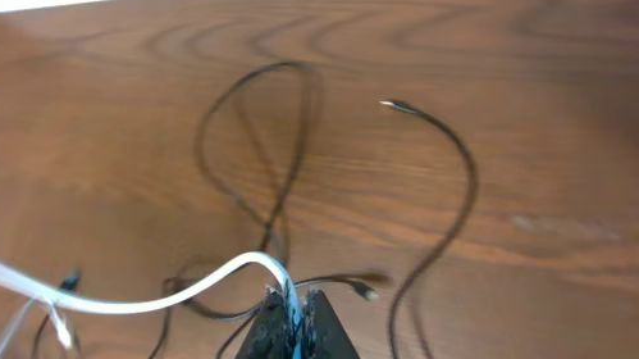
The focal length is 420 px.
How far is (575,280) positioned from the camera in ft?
1.233

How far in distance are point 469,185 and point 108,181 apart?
0.494m

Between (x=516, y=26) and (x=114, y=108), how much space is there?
57.0 cm

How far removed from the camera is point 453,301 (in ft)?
1.316

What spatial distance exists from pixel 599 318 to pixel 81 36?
2.796 feet

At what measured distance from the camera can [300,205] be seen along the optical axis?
48.2 cm

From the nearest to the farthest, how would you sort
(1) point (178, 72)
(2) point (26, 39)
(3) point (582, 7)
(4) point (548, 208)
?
(4) point (548, 208) → (3) point (582, 7) → (1) point (178, 72) → (2) point (26, 39)

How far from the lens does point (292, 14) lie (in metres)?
0.572

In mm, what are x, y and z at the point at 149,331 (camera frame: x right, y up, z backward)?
(-211, -187, -497)

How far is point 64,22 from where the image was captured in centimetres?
75.8

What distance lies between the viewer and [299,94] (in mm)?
529

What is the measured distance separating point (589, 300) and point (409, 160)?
0.658ft

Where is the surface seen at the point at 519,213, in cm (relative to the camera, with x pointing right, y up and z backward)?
(18.7, -3.2, -40.6)

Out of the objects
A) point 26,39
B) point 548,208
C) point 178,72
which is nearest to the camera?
point 548,208

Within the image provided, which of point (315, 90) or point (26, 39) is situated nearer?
point (315, 90)

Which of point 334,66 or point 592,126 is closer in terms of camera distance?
point 592,126

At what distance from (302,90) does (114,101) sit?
0.328 metres

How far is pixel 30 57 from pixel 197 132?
0.479 meters

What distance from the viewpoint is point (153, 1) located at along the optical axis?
0.685 meters

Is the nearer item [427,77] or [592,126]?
[592,126]

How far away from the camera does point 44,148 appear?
0.669 meters

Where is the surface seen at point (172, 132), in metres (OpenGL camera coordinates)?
(-0.211, 0.067, -0.580)

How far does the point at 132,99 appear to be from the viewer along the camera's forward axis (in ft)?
2.065
